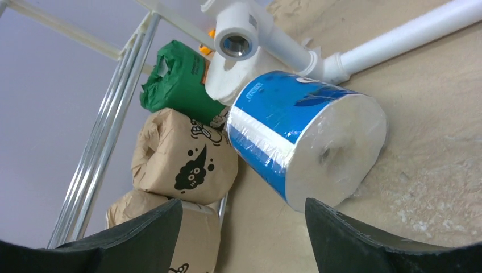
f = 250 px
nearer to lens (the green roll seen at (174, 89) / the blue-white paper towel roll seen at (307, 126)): The blue-white paper towel roll.
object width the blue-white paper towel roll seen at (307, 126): 9cm.
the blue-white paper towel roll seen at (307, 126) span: 14cm.
